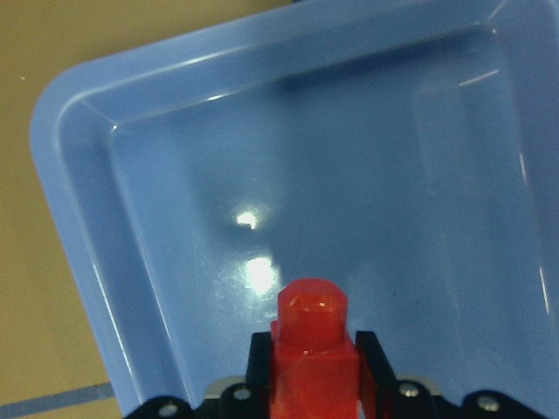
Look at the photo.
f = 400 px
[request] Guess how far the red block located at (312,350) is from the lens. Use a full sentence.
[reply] The scene depth at the red block located at (312,350) is 14.4cm.
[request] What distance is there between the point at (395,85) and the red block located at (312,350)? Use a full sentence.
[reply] Measured point to point, the point at (395,85) and the red block located at (312,350) are 14.4cm apart.
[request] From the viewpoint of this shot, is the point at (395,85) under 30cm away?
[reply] Yes
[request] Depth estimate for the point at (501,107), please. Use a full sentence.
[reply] The photo places the point at (501,107) at a depth of 21.6cm.
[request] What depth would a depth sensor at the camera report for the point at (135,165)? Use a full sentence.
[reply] From where the picture was taken, the point at (135,165) is about 21.8cm away.
